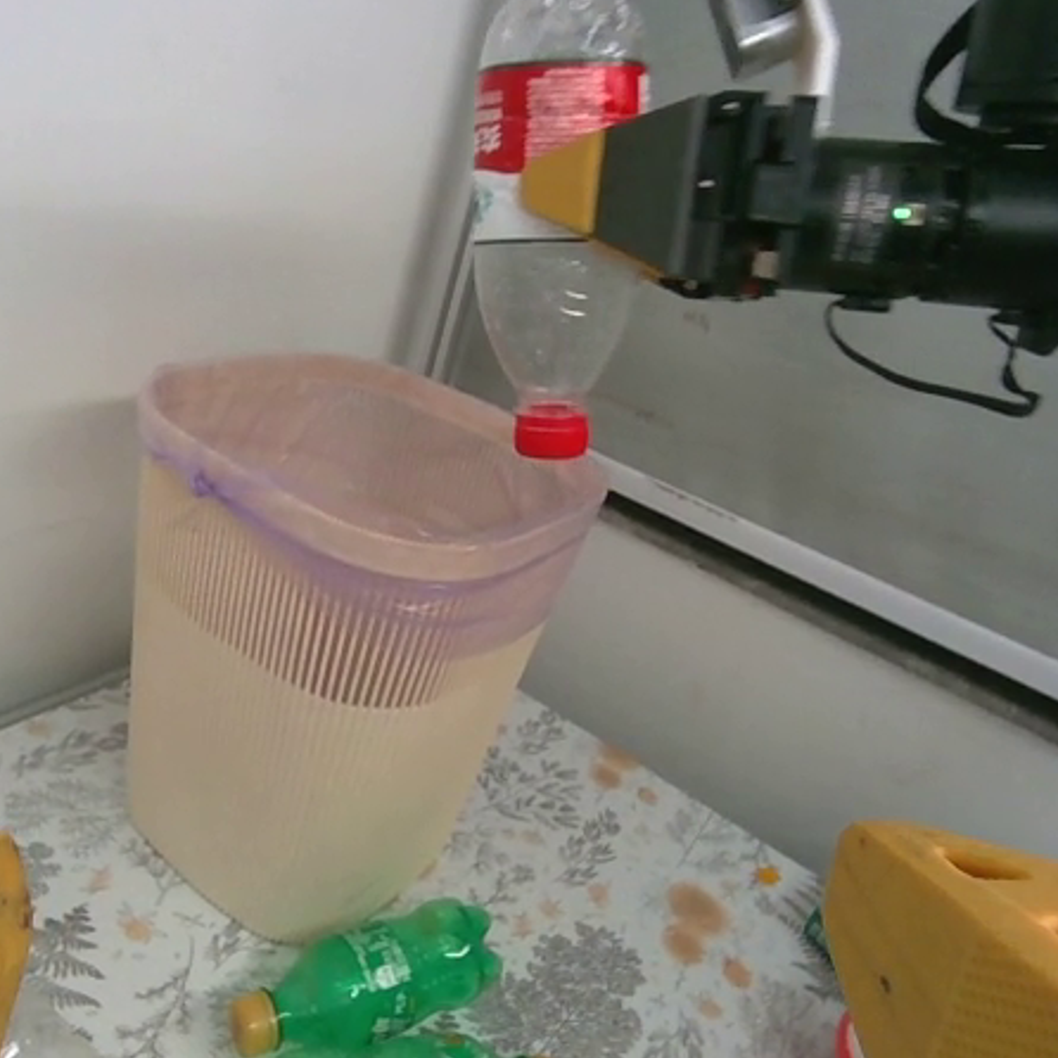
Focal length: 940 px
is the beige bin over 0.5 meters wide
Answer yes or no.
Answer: No.
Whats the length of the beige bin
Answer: It's about 0.37 meters long.
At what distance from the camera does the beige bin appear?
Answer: Approximately 0.44 meters.
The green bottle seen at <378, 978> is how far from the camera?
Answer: It's 0.50 meters away.
